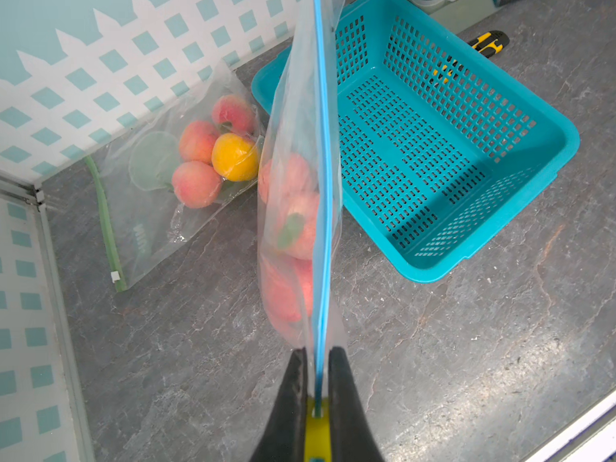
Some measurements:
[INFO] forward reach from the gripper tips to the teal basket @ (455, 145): 371 mm.
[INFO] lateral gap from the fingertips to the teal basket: 220 mm right.
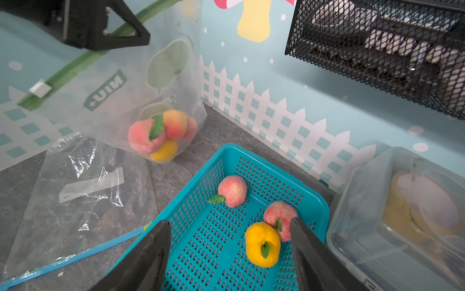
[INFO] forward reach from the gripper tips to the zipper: 138 mm.
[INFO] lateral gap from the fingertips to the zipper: 175 mm left.
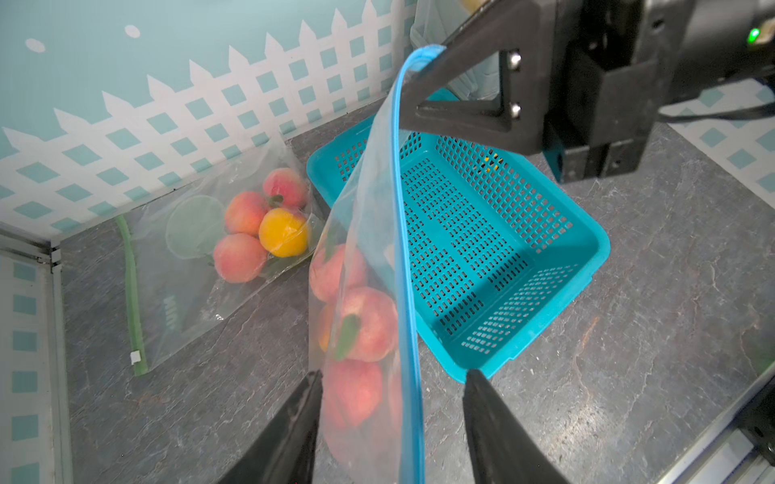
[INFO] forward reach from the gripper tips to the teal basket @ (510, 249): 325 mm.
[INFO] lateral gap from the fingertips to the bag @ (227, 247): 235 mm left.
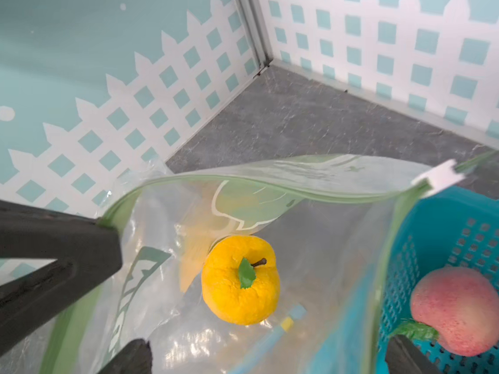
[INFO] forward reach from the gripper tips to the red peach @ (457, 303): 127 mm.
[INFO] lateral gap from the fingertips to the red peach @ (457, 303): 161 mm right.
